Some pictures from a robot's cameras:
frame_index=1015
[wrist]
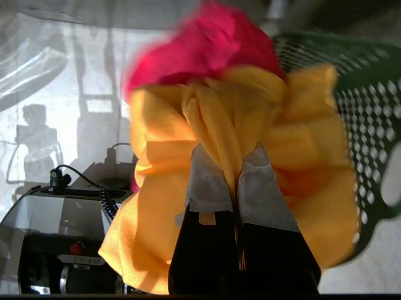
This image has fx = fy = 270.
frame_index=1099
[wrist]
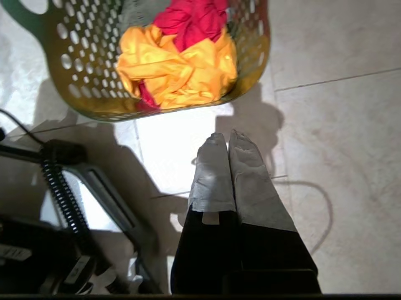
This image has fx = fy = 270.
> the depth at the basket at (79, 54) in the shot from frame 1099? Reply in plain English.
The depth is 40.4 cm.
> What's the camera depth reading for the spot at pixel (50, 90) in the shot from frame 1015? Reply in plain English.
About 84.5 cm.
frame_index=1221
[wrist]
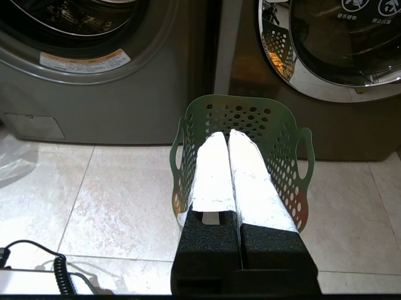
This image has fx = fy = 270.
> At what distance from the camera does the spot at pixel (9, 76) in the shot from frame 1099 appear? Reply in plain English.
Somewhere near 66.1 cm.
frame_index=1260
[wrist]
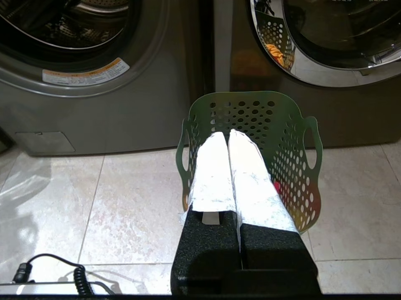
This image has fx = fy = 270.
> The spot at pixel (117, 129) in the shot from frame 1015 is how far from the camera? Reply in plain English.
83.4 cm or so.
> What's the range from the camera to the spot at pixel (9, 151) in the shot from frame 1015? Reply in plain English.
Approximately 90.6 cm.
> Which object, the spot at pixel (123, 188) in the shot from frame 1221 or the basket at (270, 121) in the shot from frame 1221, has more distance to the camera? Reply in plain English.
I'd go with the spot at pixel (123, 188) in the shot from frame 1221.
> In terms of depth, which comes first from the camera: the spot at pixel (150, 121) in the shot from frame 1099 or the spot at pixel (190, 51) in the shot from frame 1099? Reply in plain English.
That's the spot at pixel (190, 51) in the shot from frame 1099.
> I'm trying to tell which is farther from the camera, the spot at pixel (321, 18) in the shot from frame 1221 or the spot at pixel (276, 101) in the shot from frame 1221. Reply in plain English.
I think the spot at pixel (276, 101) in the shot from frame 1221.
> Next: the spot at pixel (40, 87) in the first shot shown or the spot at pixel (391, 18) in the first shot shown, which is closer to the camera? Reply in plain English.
the spot at pixel (391, 18) in the first shot shown
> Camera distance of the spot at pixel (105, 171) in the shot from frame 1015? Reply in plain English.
The depth is 86.5 cm.
